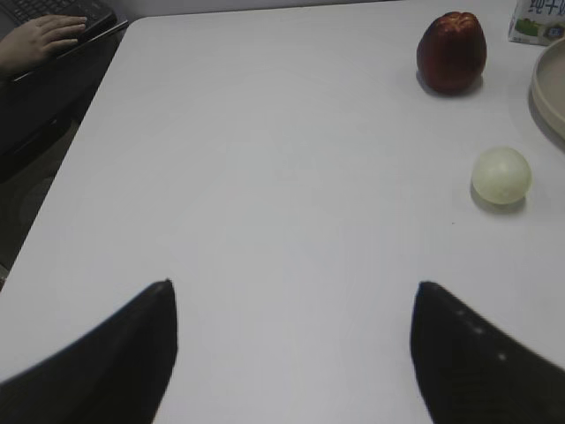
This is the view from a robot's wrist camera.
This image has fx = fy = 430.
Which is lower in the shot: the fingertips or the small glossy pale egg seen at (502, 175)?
the fingertips
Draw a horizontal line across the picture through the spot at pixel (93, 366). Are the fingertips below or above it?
above
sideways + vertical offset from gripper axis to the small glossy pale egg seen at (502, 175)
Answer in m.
0.191m right and 0.043m down
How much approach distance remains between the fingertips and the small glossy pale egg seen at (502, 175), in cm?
27.3cm
